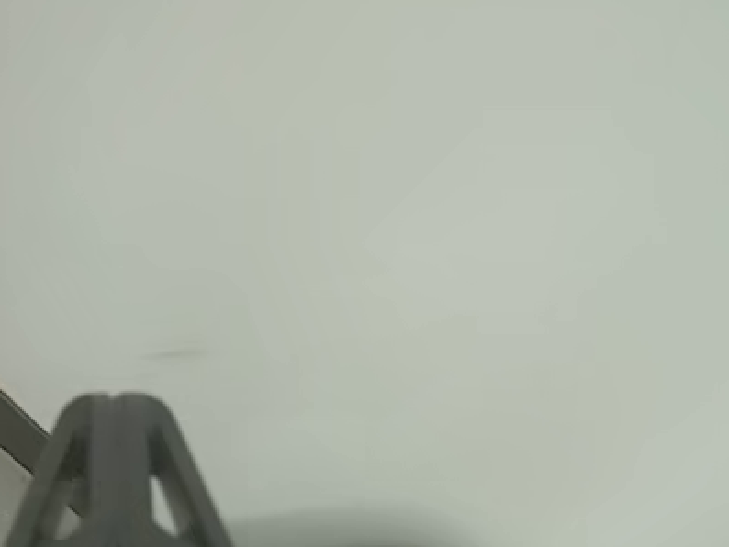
Please tell me the depth of pixel [313, 346] as seen from the camera. Measure in inches. Answer in a sentence.

From the viewpoint of this photo, pixel [313, 346] is 27.4 inches away.

Estimate the camera's range to pixel [428, 270]. Measure in inches. Answer in a sentence.

From the look of it, pixel [428, 270] is 26.0 inches from the camera.

Could you figure out which of pixel [342, 437] and pixel [217, 158] is farther away? Answer in a sentence.

Between pixel [217, 158] and pixel [342, 437], the one that lies farther from the camera is pixel [342, 437].

Looking at this photo, what's the depth of pixel [186, 331], in inches? Answer in a sentence.

Looking through the camera, pixel [186, 331] is about 26.9 inches away.

